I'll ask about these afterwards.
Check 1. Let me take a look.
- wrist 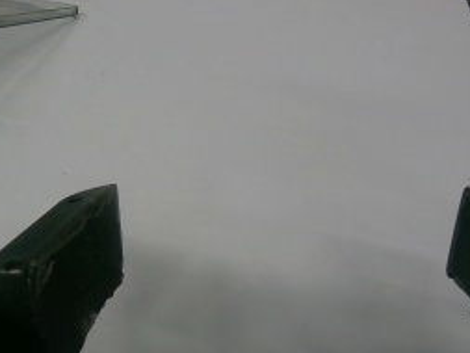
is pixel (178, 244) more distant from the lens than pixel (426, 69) No.
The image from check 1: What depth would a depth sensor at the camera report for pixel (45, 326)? Approximately 6.5 centimetres.
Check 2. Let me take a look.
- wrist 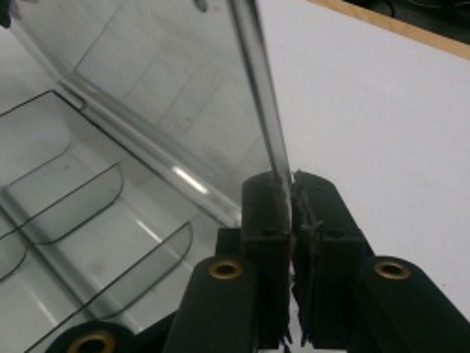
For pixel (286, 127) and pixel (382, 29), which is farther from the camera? Pixel (382, 29).
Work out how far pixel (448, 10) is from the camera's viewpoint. Approximately 174.1 centimetres.
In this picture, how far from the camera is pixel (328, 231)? Approximately 7.6 centimetres.
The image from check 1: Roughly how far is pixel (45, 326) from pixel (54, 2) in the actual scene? Approximately 26.2 centimetres.
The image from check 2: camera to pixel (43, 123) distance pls Approximately 29.1 centimetres.
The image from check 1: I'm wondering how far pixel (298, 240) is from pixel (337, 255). Approximately 1.5 centimetres.
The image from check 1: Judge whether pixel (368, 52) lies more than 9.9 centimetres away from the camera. Yes.
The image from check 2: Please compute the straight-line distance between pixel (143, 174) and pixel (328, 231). Approximately 19.1 centimetres.
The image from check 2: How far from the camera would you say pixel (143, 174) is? Approximately 25.2 centimetres.
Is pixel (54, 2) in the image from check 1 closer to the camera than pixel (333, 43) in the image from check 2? Yes.
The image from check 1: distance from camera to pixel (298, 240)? Approximately 14.8 centimetres.
